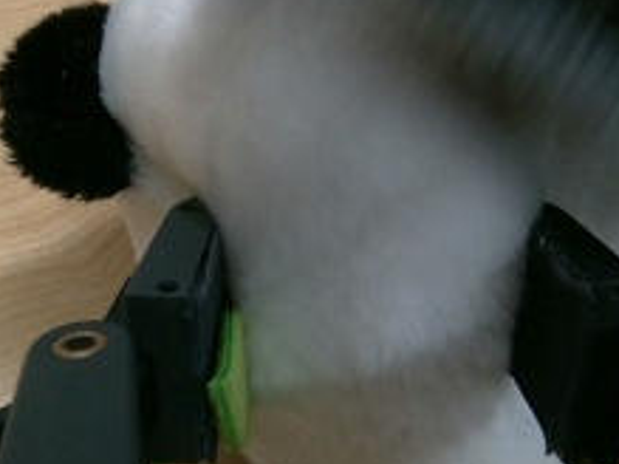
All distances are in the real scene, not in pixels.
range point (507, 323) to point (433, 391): 2.2 centimeters
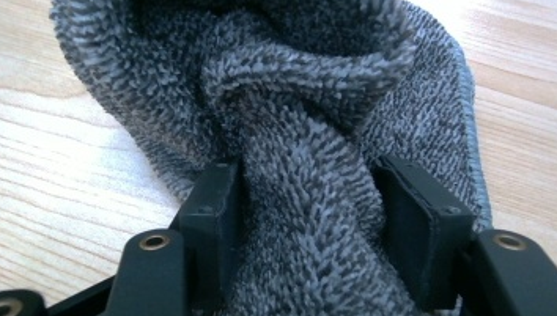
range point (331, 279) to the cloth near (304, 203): 1.8 centimeters
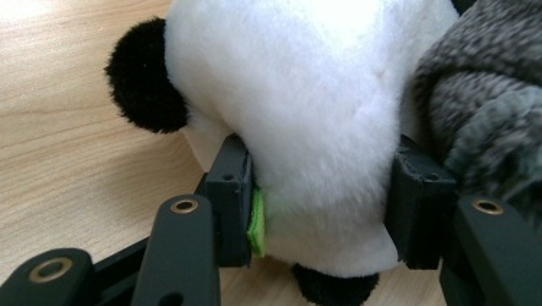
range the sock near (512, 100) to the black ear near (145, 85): 10.4 centimeters
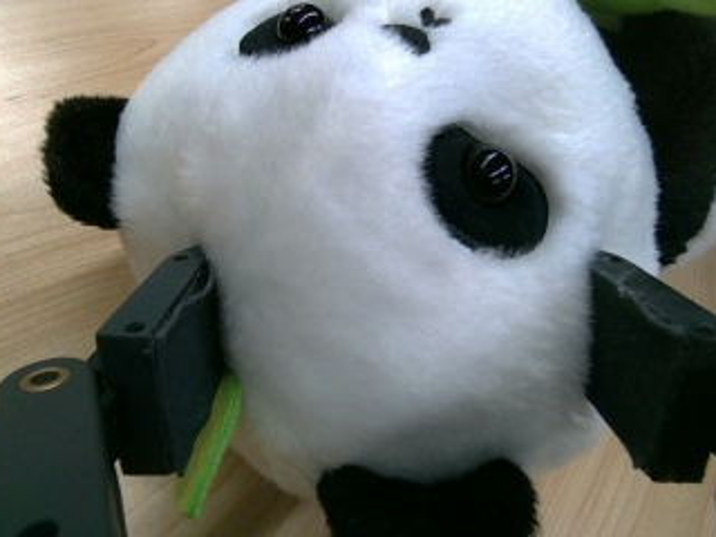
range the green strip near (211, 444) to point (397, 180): 5.8 centimeters
